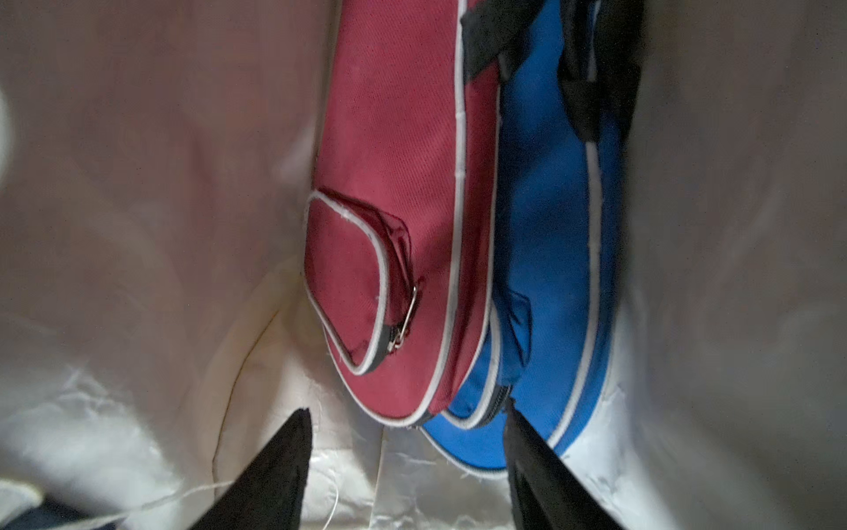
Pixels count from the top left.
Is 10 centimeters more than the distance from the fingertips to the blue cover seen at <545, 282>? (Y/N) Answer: Y
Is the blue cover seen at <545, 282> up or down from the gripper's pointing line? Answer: up
